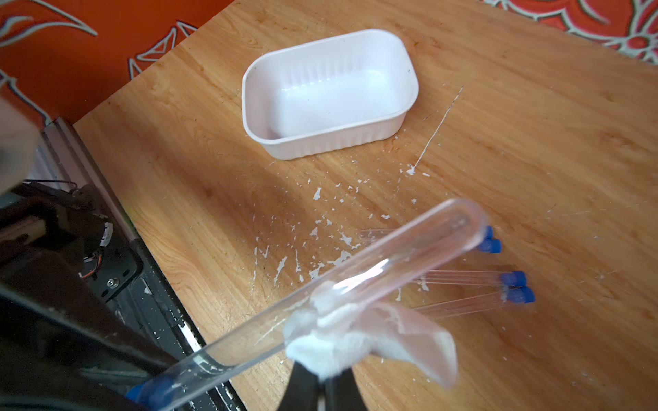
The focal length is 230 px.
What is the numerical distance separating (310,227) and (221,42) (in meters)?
0.45

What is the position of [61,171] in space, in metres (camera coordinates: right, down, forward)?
(-0.483, -0.050, 0.426)

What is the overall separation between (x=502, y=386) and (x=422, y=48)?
476 millimetres

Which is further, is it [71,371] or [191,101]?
[191,101]

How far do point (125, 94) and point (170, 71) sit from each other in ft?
0.34

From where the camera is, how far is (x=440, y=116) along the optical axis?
364 mm

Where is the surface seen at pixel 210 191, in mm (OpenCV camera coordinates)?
(-178, -13, 369)

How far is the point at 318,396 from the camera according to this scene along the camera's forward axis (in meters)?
0.06

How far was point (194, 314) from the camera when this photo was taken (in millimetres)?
304

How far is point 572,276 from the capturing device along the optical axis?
0.27 m

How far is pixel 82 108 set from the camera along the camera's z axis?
502 millimetres

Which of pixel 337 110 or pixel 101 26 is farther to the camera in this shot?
pixel 101 26

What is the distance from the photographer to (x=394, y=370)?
0.836 feet

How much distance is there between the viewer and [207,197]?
0.37 metres

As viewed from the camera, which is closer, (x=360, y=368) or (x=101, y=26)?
(x=360, y=368)

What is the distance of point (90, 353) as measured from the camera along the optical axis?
0.11 metres

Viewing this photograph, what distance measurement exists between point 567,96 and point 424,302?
14.51 inches
